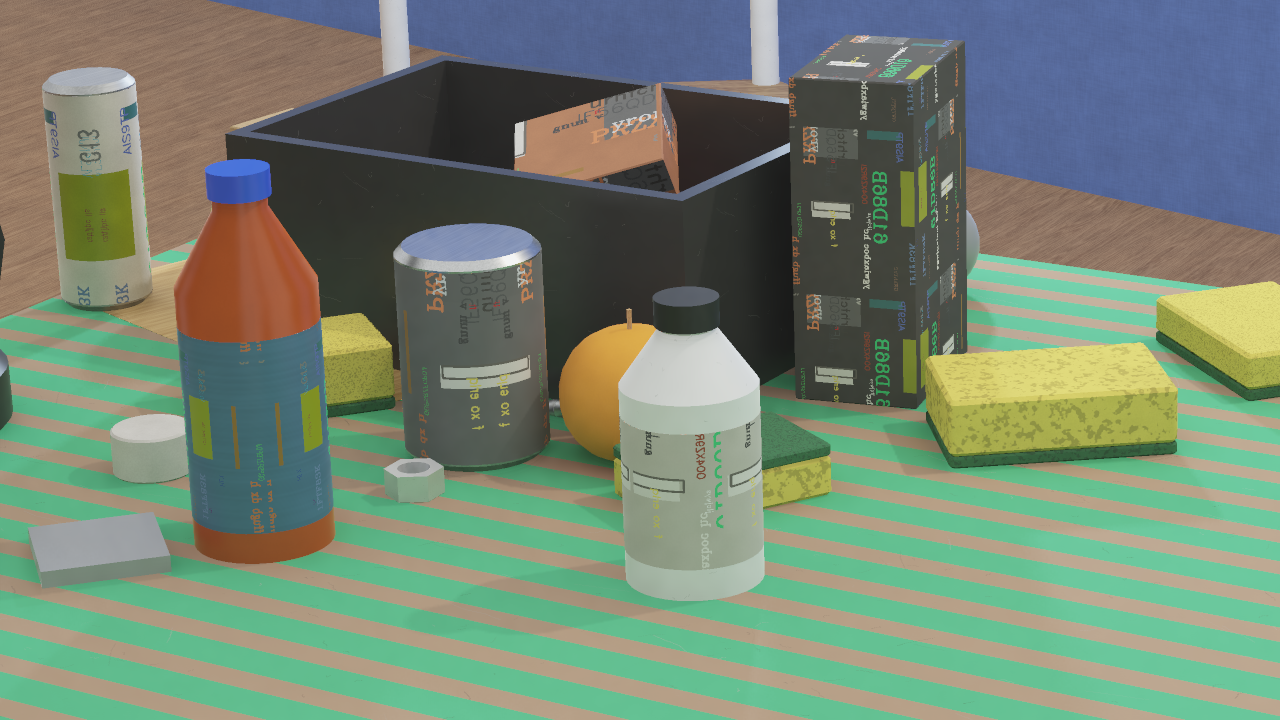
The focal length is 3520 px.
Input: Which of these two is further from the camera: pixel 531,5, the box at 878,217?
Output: Pixel 531,5
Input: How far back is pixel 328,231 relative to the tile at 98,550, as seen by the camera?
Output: 26cm
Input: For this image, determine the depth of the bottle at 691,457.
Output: 157cm
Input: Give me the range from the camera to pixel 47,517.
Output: 172cm
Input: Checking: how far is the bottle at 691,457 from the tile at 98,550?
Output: 29cm
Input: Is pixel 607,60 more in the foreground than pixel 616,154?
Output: No
